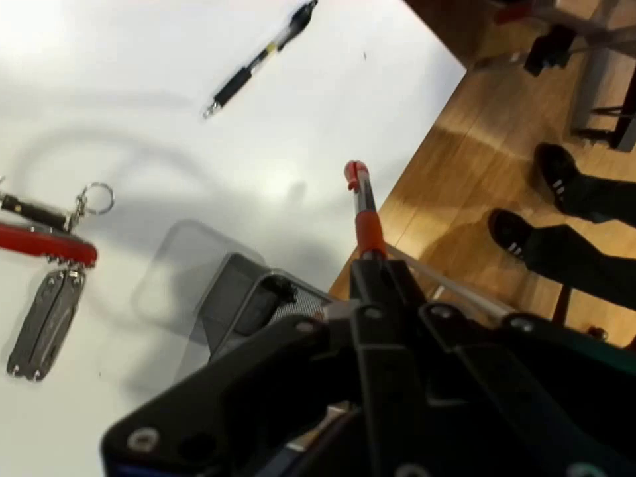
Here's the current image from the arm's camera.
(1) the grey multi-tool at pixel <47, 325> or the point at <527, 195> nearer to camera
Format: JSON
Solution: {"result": "grey multi-tool at pixel <47, 325>"}
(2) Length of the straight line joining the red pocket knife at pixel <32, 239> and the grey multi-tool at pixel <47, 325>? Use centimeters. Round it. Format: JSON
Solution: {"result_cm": 7}
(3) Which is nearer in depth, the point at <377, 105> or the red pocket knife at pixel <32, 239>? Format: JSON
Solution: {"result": "red pocket knife at pixel <32, 239>"}
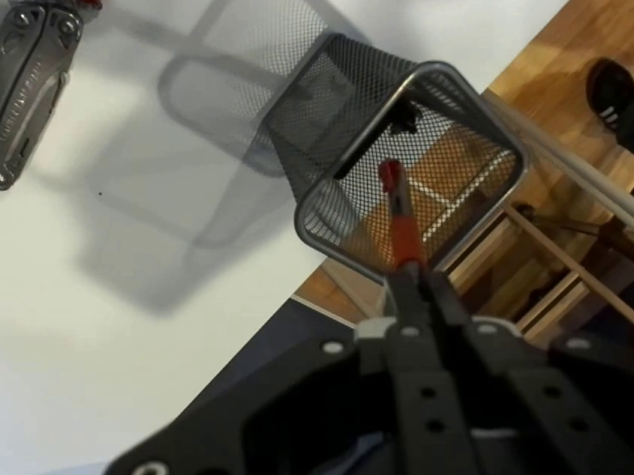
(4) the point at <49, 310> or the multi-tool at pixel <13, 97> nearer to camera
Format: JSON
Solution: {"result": "multi-tool at pixel <13, 97>"}
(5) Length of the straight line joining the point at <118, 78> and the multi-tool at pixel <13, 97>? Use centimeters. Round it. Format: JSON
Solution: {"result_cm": 5}
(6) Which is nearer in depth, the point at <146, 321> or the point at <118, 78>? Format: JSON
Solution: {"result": "point at <118, 78>"}
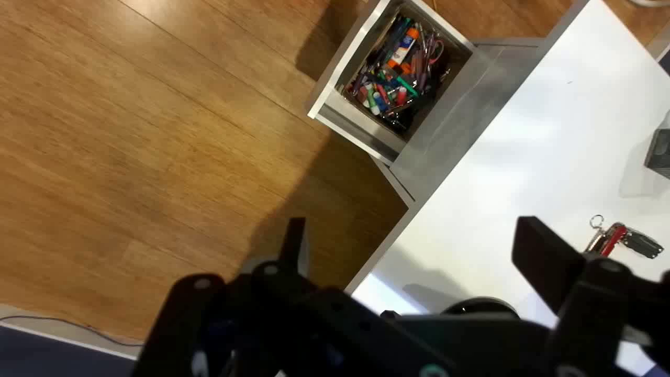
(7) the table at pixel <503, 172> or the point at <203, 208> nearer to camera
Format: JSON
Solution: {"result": "table at pixel <503, 172>"}
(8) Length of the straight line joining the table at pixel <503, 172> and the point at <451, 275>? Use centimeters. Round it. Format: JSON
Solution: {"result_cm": 21}
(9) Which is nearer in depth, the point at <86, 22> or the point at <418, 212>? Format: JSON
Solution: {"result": "point at <418, 212>"}
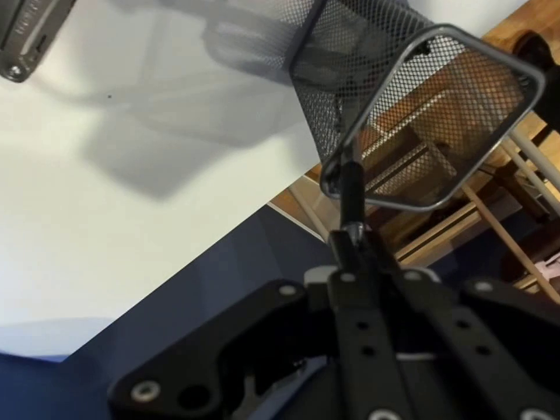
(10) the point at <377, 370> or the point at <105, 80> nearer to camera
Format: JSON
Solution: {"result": "point at <377, 370>"}
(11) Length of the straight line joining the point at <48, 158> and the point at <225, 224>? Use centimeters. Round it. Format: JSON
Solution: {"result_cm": 15}
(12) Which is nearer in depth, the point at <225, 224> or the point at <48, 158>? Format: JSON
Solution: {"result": "point at <48, 158>"}
